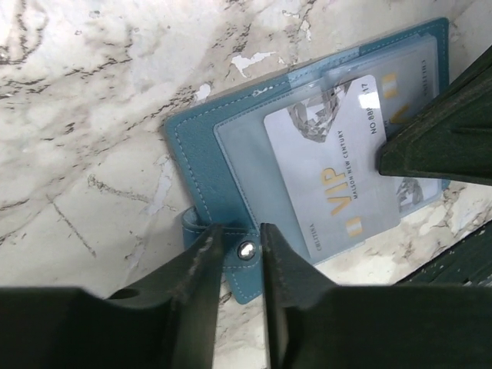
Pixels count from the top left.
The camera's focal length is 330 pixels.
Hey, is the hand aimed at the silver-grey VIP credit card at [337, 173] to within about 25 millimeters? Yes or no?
No.

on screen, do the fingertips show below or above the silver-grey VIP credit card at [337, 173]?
Below.

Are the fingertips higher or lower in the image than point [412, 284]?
Higher.

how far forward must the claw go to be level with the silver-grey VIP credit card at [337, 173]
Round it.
Approx. 3 centimeters.

